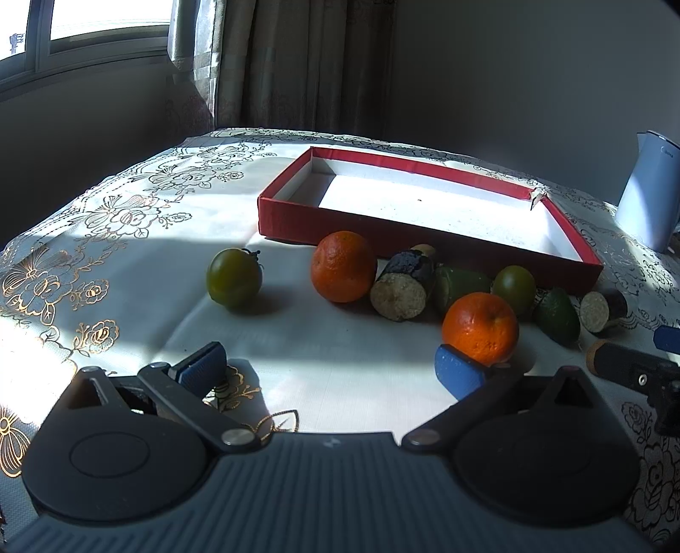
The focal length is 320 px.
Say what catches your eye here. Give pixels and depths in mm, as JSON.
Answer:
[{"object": "green tomato", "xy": [234, 279], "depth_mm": 173}, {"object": "orange", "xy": [343, 267], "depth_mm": 177}]

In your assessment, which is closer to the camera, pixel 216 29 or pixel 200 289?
pixel 200 289

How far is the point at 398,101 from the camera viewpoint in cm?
117.9

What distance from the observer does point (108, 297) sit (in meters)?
0.175

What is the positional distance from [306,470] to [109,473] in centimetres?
3.9

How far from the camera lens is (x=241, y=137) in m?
0.530

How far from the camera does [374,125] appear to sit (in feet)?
4.068

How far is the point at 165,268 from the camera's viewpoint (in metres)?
0.208

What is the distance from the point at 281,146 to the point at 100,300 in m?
0.405

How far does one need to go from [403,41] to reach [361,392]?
1379mm

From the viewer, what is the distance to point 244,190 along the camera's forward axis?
0.331 meters

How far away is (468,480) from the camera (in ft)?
0.143

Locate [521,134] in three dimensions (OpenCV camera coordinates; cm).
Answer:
(76.1, -54.5, 102.4)

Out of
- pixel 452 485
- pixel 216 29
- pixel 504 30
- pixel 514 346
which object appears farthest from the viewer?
pixel 504 30

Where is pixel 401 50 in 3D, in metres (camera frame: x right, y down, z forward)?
(0.289, -0.912, 1.068)

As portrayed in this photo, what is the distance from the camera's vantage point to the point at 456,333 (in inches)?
5.90

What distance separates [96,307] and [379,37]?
53.20 inches

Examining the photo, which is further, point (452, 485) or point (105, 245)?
point (105, 245)
